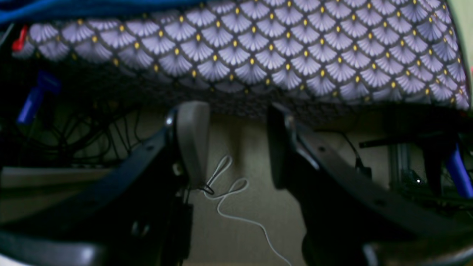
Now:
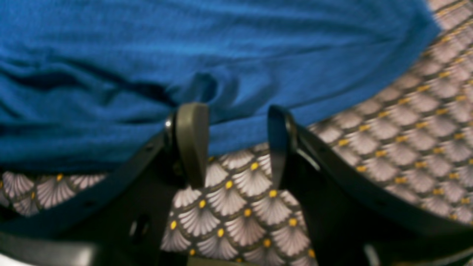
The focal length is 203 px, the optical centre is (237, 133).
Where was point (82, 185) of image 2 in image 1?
[98, 27]
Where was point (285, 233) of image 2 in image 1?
[267, 53]
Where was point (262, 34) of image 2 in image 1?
out of view
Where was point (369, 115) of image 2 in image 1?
out of view
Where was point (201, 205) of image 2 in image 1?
[197, 38]
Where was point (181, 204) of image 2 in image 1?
[182, 37]
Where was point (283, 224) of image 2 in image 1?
[265, 48]
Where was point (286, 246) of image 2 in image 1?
[269, 62]
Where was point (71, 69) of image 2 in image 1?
out of view
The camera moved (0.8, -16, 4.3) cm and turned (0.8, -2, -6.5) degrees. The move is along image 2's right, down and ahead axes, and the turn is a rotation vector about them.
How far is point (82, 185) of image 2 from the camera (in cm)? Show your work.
In image 1: (98, 27)
Lens distortion: small
Without the rotation = (98, 27) rotated by (-0.8, 2, 6.5) degrees = (121, 19)
Parallax in y = 19 - 185 = -166 px
Pixels from centre = 19 - 133 = -114 px
Depth = (focal length × move down - pixels from centre × move ahead) / parallax = (203 × (-16) - (-114) × 4.3) / (-166) = (-3248 - (-490.2)) / (-166) = -2757.8 / (-166) = 16.6 cm
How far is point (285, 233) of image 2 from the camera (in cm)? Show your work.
In image 1: (267, 53)
Lens distortion: small
Without the rotation = (267, 53) rotated by (-0.8, 2, 6.5) degrees = (283, 60)
Parallax in y = 60 - 233 = -173 px
Pixels from centre = 60 - 133 = -73 px
Depth = (focal length × move down - pixels from centre × move ahead) / parallax = (203 × (-16) - (-73) × 4.3) / (-173) = (-3248 - (-313.9)) / (-173) = -2934.1 / (-173) = 17.0 cm
